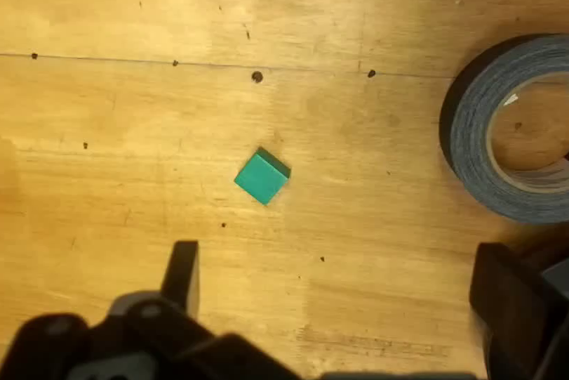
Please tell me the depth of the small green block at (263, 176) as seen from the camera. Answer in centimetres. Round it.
Roughly 42cm
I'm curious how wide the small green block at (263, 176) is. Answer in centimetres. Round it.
Roughly 4cm
